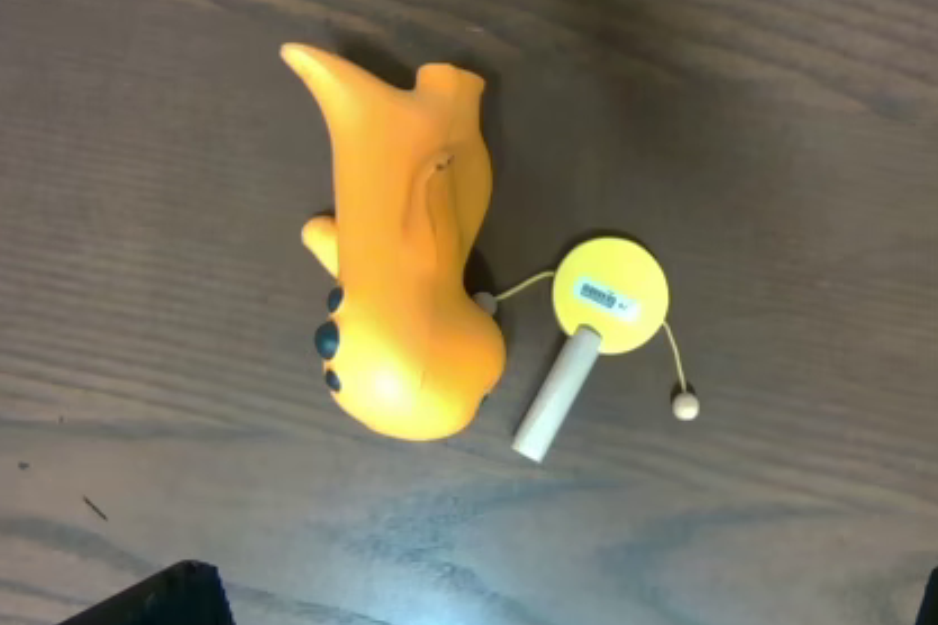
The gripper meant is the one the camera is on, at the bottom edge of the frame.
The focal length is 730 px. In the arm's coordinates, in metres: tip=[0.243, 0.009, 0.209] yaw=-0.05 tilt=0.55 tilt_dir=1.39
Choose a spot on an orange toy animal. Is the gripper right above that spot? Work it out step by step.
Orange toy animal: pixel (408, 340)
Where the gripper would land: (518, 470)
Offset right in the picture: about -0.040 m
Offset up in the picture: about 0.049 m
Picture right, in the arm's axes = (cos(yaw), sin(yaw)) = (cos(-0.05), sin(-0.05)) = (0.999, -0.050)
Picture up, in the arm's axes = (-sin(yaw), cos(yaw)) = (0.050, 0.999)
Move = offset right * picture right + offset up * picture up = -0.040 * (0.999, -0.050) + 0.049 * (0.050, 0.999) = (-0.038, 0.051) m
Goal = tip + move = (0.243, 0.009) + (-0.038, 0.051) = (0.205, 0.060) m
Length of the move = sqrt((-0.038)^2 + 0.051^2) = 0.064 m
Lined up (within 0.02 m)? 0.064 >= 0.02, so no
